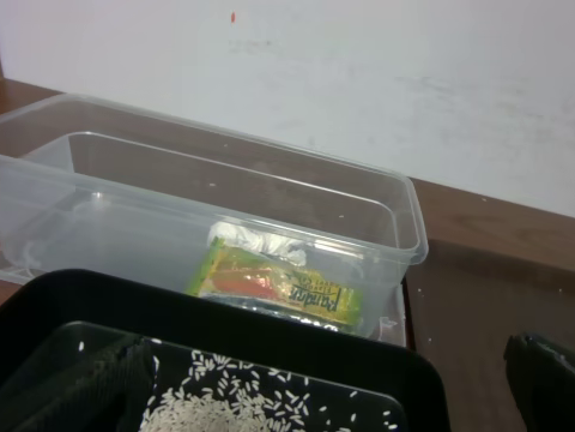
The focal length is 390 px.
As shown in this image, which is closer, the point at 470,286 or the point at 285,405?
the point at 285,405

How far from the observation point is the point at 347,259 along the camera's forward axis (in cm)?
25.4

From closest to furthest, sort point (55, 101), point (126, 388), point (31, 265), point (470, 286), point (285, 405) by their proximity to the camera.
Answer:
1. point (126, 388)
2. point (285, 405)
3. point (31, 265)
4. point (55, 101)
5. point (470, 286)

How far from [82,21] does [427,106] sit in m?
0.514

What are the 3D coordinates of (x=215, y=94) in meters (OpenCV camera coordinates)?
(-0.108, -0.184, 0.602)

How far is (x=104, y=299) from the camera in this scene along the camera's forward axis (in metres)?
0.280

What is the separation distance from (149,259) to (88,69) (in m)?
0.466

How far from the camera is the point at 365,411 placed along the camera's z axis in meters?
0.259

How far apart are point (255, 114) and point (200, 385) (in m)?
0.436

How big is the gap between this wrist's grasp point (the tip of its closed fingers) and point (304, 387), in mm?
193

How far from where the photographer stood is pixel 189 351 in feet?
0.920

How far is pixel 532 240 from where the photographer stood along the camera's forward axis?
0.495m

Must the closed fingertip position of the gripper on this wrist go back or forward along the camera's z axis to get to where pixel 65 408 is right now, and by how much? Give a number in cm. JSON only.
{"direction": "back", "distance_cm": 2.6}

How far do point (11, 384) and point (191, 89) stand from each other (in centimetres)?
46.3

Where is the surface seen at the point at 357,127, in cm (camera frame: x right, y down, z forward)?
(10.7, -13.3, 58.2)

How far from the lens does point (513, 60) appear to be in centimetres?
49.6

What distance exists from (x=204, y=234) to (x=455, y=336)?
0.758ft

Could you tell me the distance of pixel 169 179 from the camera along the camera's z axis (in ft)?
1.326

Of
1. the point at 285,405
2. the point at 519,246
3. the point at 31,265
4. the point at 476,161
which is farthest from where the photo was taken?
the point at 476,161

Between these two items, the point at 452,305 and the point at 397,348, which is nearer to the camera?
the point at 397,348

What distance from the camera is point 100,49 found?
60.5 centimetres

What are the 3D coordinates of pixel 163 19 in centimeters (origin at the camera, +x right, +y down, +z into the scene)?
(-17.3, -27.6, 56.5)

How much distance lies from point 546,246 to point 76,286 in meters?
0.535

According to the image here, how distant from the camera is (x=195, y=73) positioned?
1.945 ft

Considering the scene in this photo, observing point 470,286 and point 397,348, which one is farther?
point 470,286

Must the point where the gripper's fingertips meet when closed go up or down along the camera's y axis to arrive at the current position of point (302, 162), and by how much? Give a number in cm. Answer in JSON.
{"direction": "up", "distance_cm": 8.3}

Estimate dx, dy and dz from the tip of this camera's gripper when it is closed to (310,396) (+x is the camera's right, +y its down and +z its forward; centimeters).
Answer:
(0.7, 8.8, 16.8)
